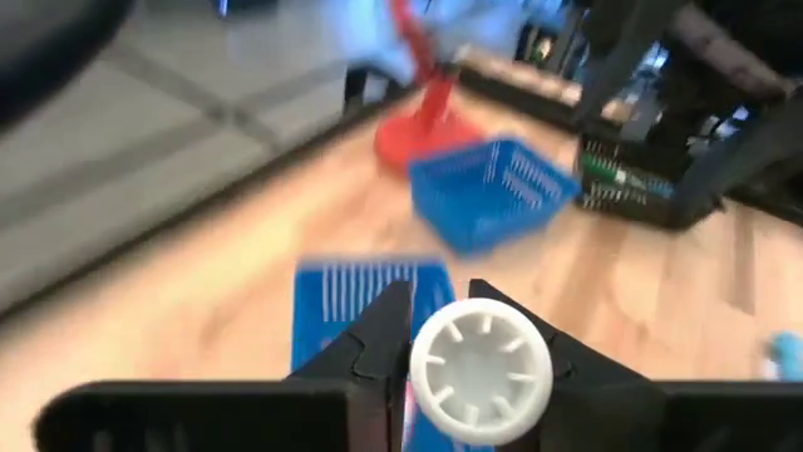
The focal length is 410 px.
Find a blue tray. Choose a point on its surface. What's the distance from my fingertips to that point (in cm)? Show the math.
Where the fingertips would meet: pixel (441, 301), depth ≈ 11.0 cm
Blue tray: pixel (492, 190), depth ≈ 48.6 cm
Forward = object depth - fingertip depth = 48.6 - 11.0 = 37.6 cm
Right of the fingertips ≈ 9.5 cm
Down from the fingertips ≈ -6.7 cm
Total distance = √(forward² + right² + down²) = √(37.6² + 9.5² + (-6.7)²) = 39.4 cm
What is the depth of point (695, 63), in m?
0.187
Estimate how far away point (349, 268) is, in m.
0.301
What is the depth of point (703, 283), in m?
0.416
